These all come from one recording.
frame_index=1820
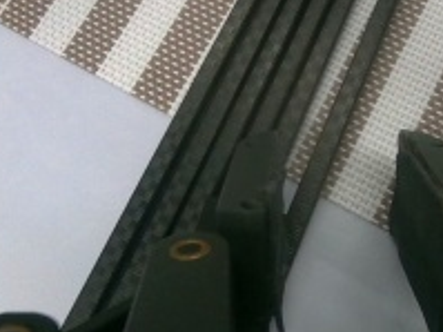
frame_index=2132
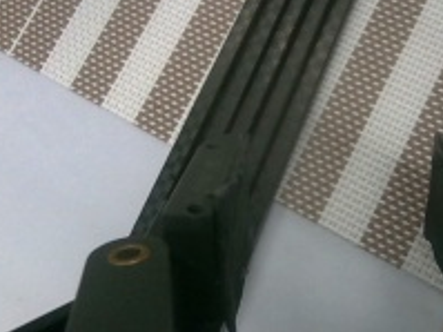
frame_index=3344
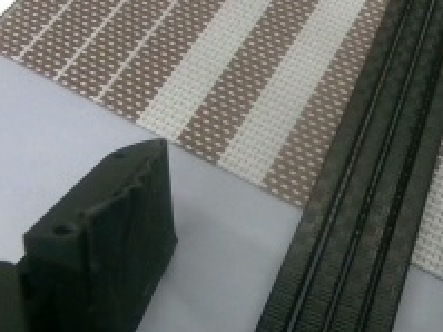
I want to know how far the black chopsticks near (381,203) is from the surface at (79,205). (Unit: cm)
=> Around 6.1 centimetres.
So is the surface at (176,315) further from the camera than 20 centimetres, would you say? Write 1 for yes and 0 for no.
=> 0
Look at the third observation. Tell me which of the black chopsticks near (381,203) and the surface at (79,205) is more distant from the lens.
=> the black chopsticks near (381,203)
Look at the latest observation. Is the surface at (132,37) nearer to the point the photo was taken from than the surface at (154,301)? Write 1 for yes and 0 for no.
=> 0
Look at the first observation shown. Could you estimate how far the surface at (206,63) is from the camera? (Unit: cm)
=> Approximately 12.1 centimetres.
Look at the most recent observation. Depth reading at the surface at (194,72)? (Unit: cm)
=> About 12.3 centimetres from the camera.
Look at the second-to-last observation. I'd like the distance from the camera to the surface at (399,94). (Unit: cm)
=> The camera is 11.9 centimetres from the surface at (399,94).
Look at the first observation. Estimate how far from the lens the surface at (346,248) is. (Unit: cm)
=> Its depth is about 11.1 centimetres.
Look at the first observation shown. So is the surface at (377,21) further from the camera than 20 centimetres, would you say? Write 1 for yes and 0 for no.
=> 0
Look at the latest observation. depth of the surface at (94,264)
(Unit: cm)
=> About 6.6 centimetres.
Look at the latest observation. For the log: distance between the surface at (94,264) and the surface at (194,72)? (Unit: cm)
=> About 6.8 centimetres, straight-line.
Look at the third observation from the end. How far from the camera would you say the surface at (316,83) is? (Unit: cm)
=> The camera is 11.6 centimetres from the surface at (316,83).
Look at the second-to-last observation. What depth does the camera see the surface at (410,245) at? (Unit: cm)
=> Depth: 11.4 centimetres.
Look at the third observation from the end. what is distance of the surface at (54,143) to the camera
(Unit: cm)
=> Around 13.1 centimetres.
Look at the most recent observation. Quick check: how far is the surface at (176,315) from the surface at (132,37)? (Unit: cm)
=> Looks like 7.1 centimetres.
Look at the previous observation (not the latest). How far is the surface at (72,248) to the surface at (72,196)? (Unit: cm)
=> Estimated: 1.4 centimetres.
